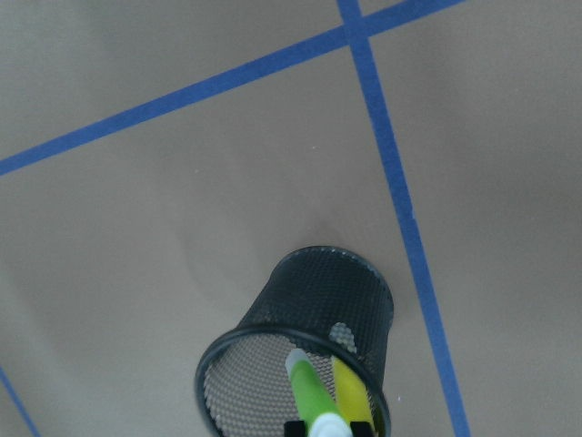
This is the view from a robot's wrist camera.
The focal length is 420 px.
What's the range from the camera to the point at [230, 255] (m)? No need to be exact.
0.28 meters.
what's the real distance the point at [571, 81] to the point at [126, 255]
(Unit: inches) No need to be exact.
About 11 inches.
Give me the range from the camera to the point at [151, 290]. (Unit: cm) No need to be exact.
That's 31 centimeters.
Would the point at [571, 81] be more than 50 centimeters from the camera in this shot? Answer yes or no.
no
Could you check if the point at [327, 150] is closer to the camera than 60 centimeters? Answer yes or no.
yes
